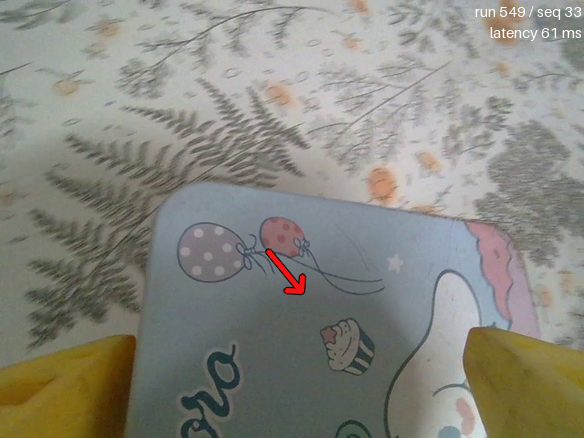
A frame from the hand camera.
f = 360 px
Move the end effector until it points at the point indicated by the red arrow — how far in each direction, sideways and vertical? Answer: left by 0 millimetres; up by 14 millimetres
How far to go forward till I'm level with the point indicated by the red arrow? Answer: approx. 6 millimetres
